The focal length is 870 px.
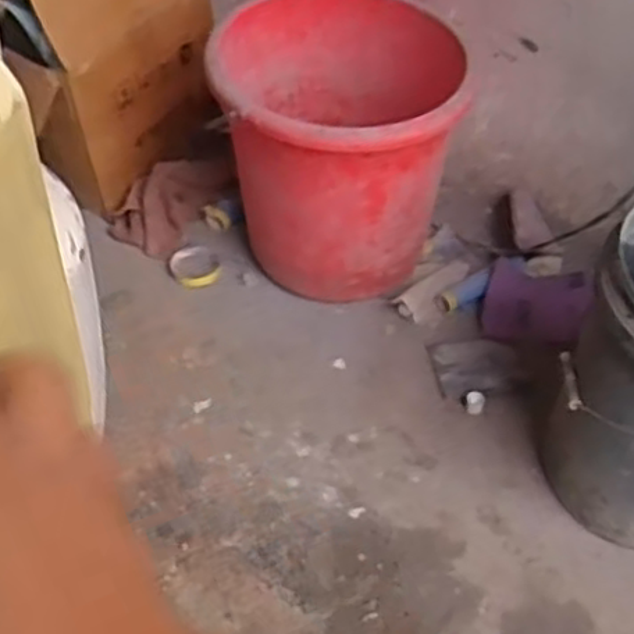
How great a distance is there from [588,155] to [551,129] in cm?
7.4

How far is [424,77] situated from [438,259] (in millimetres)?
282

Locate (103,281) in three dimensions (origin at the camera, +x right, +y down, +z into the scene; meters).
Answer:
(-0.321, -0.047, 1.364)

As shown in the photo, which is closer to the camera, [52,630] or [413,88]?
[52,630]

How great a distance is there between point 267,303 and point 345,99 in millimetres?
363

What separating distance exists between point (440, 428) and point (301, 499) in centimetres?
23.5

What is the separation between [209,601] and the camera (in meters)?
0.989

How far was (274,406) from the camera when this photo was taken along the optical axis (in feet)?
4.024

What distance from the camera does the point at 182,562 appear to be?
3.331 feet

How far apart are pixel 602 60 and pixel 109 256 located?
31.71 inches

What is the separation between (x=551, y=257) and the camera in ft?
4.897

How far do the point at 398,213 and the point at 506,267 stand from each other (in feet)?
0.805

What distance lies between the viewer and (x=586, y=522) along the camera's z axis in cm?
110.2

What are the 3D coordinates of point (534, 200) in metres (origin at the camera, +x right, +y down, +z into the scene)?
(0.374, -0.193, 1.509)

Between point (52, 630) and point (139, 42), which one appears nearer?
point (52, 630)

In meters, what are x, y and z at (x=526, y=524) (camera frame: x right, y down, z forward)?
(0.278, 0.276, 1.107)

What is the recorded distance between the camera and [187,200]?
150.8 centimetres

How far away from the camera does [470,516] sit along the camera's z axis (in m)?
1.111

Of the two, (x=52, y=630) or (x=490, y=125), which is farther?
(x=490, y=125)

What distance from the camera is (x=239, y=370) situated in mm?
1266

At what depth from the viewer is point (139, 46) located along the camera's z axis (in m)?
1.454

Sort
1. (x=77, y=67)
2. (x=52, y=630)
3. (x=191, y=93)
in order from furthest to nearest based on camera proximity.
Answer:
(x=191, y=93)
(x=77, y=67)
(x=52, y=630)

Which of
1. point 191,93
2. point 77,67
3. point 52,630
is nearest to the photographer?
point 52,630
